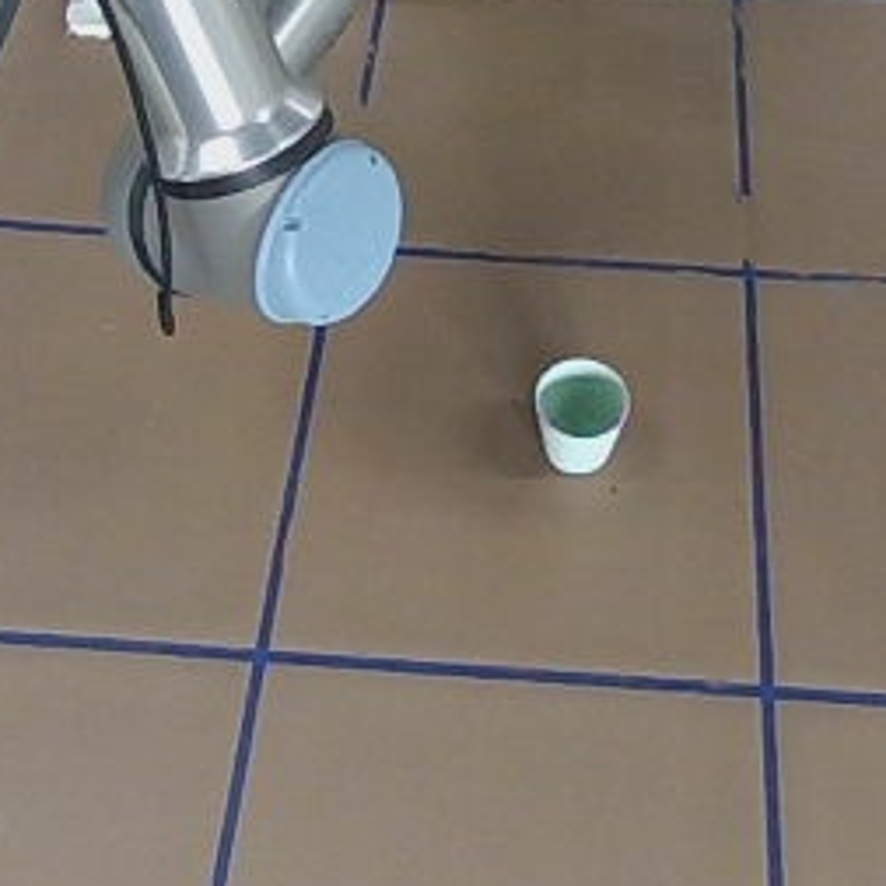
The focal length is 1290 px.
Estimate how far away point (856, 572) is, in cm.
106.4
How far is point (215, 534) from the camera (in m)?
1.084
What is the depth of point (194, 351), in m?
1.183
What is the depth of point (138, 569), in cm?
106.2
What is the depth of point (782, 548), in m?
1.076
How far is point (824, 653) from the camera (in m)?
1.025
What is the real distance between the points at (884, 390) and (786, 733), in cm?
33.0
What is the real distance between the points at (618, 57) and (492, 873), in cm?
83.2
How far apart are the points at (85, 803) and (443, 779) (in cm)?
26.5
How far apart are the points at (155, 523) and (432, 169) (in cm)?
44.5
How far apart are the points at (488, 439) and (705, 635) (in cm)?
24.8
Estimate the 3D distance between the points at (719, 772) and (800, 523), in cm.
22.2
